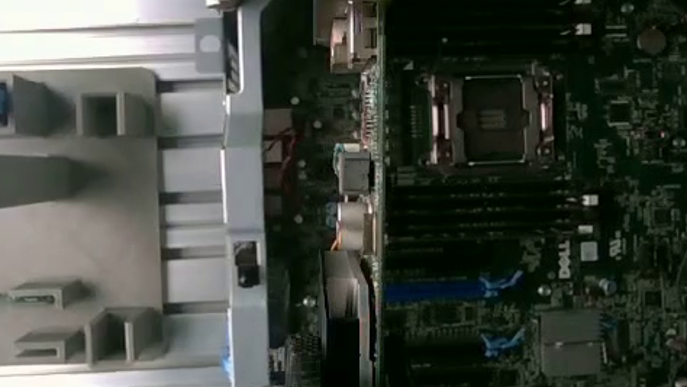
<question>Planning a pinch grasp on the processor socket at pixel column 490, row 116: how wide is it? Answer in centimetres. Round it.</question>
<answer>8</answer>
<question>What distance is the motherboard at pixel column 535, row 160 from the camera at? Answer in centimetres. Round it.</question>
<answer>39</answer>
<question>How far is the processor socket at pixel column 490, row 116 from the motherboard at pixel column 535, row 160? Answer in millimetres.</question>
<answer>43</answer>
